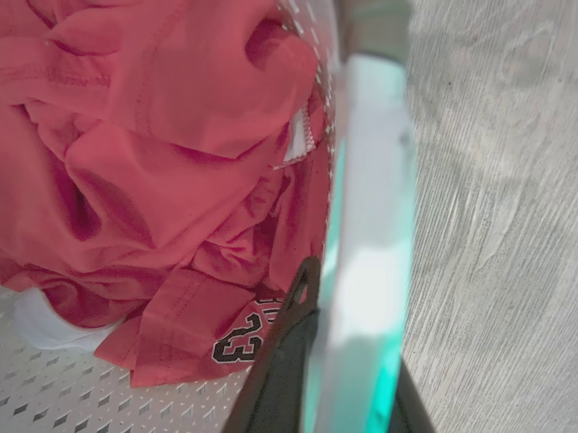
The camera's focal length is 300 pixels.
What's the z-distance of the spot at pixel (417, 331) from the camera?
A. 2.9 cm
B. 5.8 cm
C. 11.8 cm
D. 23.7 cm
D

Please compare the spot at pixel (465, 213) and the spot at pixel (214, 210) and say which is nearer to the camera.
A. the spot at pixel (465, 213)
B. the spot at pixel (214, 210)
B

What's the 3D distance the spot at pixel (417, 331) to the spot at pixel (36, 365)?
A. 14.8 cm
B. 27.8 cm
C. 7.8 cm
B

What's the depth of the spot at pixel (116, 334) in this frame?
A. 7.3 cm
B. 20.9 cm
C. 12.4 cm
B

